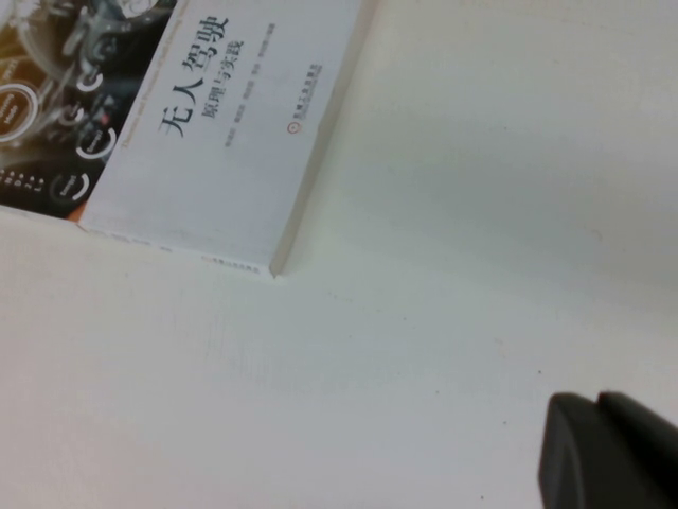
The actual distance between the surface at (395,264) and the surface at (33,360) is close to 19 centimetres.
Checking the surface at (507,235) against the surface at (396,58), the one with less depth is the surface at (507,235).
The surface at (33,360) lies at roughly 32 centimetres from the camera.
From the look of it, the surface at (233,261) is 31 centimetres from the camera.
The scene depth at the surface at (351,111) is 33 centimetres.
The real-world distance between the surface at (351,111) and the surface at (396,58) is approximately 4 centimetres.
In this image, the depth of the surface at (395,264) is roughly 30 centimetres.
